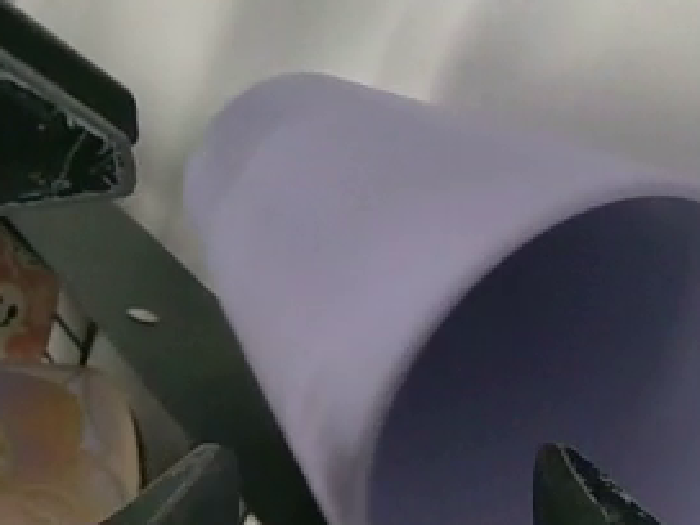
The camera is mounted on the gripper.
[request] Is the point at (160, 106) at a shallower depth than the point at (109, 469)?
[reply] no
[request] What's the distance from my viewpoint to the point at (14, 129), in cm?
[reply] 19.7cm
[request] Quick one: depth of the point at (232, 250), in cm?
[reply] 20.7cm
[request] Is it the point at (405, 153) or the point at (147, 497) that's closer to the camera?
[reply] the point at (147, 497)
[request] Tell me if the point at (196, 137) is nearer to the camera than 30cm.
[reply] no
